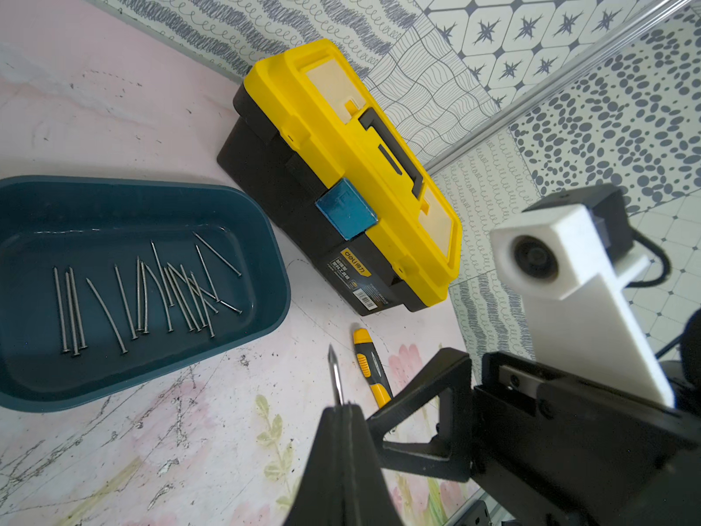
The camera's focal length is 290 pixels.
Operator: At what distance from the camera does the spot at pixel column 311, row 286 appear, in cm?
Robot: 46.0
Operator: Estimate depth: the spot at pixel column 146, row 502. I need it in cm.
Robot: 24.7
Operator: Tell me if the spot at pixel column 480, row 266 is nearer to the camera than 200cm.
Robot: Yes.
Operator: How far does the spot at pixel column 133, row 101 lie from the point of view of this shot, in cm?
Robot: 35.7
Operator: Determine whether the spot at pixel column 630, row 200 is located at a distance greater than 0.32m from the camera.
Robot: Yes.
